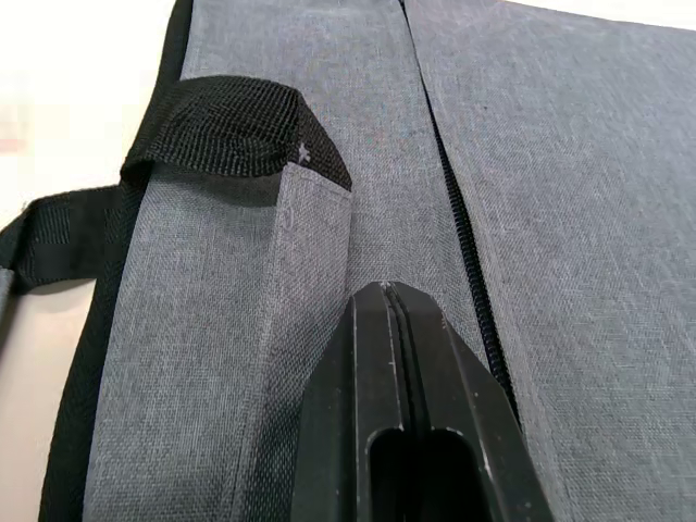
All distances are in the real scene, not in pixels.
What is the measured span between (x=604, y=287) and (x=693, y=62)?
0.390 ft

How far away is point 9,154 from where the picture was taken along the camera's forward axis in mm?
139

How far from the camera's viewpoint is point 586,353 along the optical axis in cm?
9.3

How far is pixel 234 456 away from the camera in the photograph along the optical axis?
7.5 centimetres

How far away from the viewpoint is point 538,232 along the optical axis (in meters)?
0.11

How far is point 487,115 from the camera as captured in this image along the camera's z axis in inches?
5.16

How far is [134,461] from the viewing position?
0.07m

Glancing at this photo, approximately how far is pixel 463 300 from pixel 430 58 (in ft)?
0.30

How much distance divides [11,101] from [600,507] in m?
0.21

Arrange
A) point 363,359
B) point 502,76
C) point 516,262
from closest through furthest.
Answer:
point 363,359
point 516,262
point 502,76

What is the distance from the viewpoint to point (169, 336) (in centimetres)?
8.7

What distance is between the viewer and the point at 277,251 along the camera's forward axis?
3.46 inches

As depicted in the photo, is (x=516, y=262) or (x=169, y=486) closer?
(x=169, y=486)

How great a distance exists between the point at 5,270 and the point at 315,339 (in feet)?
0.32

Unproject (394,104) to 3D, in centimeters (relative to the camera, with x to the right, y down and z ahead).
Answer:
(1.4, -4.7, 13.0)

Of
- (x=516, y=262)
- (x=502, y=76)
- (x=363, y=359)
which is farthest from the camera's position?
(x=502, y=76)

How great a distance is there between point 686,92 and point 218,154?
0.16 m

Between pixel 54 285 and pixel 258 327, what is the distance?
0.07 m

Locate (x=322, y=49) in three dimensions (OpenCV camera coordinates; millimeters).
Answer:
(-8, -69, 140)

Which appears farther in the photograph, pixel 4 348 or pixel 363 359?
pixel 4 348

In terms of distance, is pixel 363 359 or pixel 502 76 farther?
pixel 502 76

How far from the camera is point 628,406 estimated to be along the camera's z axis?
8.8 cm

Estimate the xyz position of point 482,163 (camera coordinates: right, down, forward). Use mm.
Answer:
(38, -27, 119)
